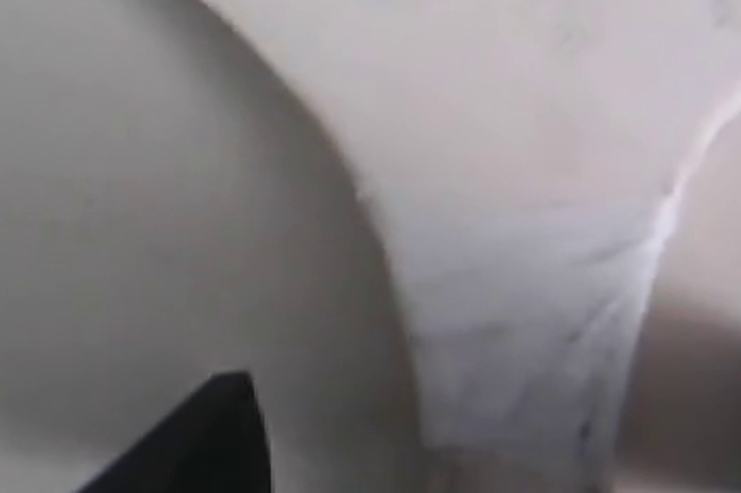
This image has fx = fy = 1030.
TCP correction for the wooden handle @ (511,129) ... Left: 0.1 cm, up: 3.7 cm
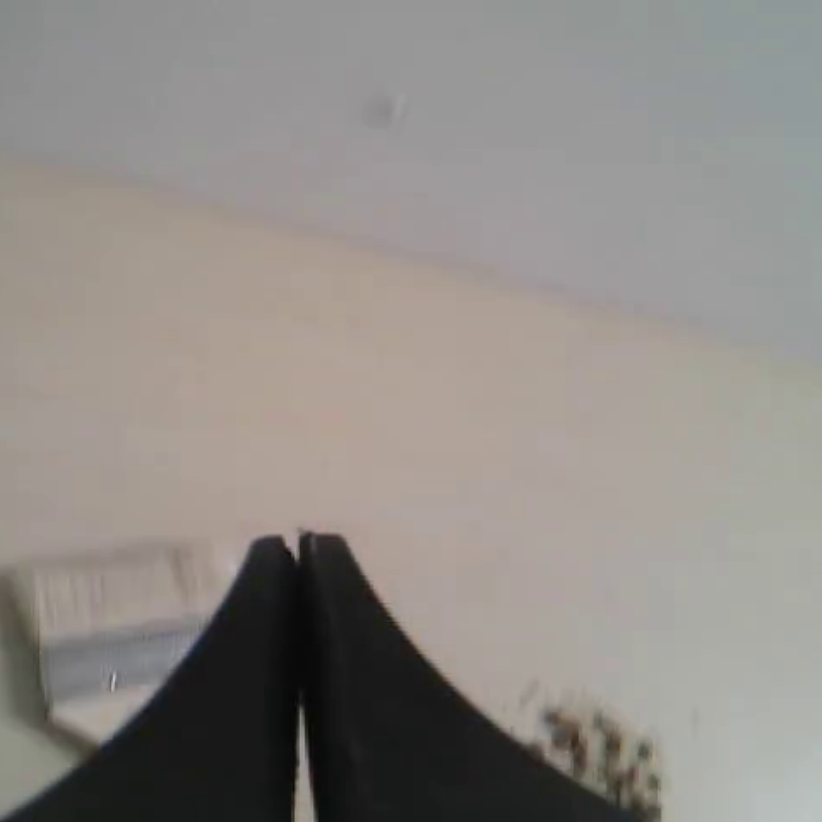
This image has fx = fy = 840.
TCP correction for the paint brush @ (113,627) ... Left: 8.0 cm, down: 16.9 cm
